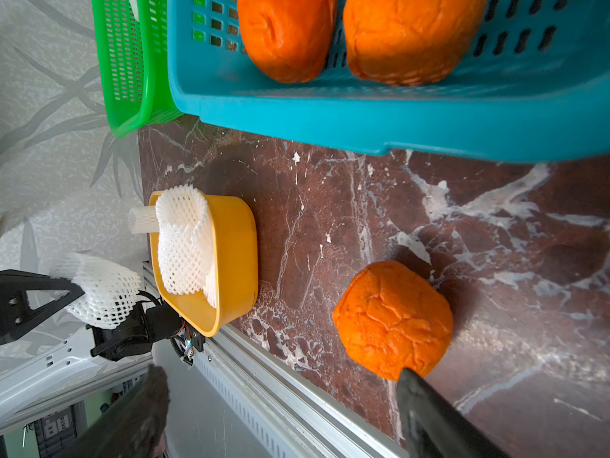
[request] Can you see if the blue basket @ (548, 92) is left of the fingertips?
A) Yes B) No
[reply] B
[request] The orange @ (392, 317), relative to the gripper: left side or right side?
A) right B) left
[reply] A
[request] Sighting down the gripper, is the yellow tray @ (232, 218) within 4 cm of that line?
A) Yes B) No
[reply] B
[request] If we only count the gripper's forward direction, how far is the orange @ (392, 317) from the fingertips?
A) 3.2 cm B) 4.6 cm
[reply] B
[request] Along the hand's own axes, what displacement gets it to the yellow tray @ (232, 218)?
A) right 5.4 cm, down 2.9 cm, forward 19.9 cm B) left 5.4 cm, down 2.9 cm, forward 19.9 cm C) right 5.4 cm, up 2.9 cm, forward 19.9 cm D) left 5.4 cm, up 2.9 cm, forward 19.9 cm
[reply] B
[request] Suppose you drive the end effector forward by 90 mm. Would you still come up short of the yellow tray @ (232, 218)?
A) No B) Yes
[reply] B
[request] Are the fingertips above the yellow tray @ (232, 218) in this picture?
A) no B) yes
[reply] A
